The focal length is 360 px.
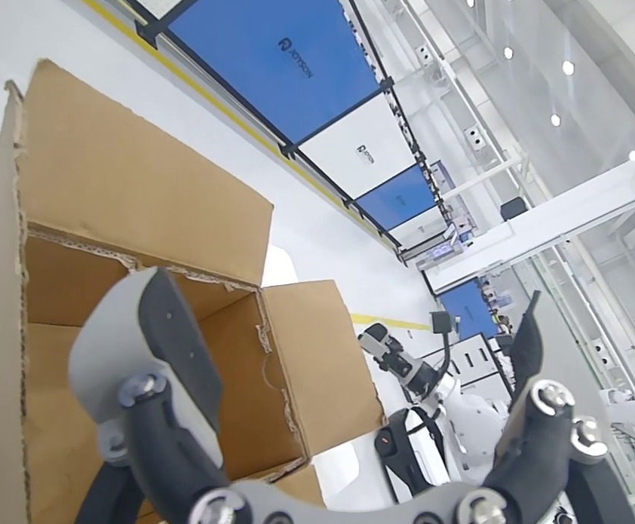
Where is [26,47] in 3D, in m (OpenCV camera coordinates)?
(-1.113, -0.814, 1.438)

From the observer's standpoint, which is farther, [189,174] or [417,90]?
[417,90]

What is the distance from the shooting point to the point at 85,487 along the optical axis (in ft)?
1.18

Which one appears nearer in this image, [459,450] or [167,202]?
[167,202]

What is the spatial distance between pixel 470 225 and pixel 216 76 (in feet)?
17.28

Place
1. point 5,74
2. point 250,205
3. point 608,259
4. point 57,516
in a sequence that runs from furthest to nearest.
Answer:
point 608,259 > point 5,74 > point 250,205 > point 57,516

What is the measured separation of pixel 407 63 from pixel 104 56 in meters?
5.67

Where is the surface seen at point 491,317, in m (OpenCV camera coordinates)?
(3.435, 1.090, 6.779)

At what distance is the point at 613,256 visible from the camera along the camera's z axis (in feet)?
19.89

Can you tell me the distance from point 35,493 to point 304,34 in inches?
109.90

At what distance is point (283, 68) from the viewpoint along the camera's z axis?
2.69 m

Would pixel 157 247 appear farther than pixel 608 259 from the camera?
No

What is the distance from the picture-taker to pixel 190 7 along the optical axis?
2161 mm

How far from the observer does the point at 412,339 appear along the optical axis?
176.93 inches

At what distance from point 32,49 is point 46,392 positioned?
166.7 cm

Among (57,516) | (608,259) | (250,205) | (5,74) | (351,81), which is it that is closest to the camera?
(57,516)

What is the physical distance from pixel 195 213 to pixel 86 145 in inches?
4.88

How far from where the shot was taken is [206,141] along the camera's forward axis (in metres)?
2.32

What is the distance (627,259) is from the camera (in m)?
5.97

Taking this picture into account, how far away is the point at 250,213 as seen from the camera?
485 millimetres

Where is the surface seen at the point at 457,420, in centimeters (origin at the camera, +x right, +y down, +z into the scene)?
(21.4, 24.5, 52.4)

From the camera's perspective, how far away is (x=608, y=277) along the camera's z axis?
19.946 feet

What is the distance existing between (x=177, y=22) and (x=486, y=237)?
5662 millimetres
